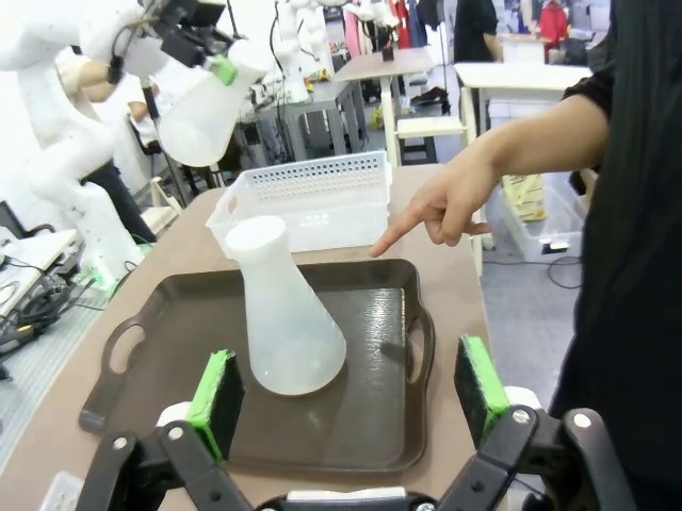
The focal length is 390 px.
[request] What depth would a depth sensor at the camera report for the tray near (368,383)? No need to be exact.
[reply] 38cm
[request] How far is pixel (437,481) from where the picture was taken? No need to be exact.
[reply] 28cm
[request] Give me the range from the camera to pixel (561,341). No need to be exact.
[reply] 138cm
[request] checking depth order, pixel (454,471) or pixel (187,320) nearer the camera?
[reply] pixel (454,471)
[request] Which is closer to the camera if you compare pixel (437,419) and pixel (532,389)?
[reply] pixel (437,419)
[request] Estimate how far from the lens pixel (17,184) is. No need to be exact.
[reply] 194cm
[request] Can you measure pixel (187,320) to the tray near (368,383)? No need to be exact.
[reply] 28cm
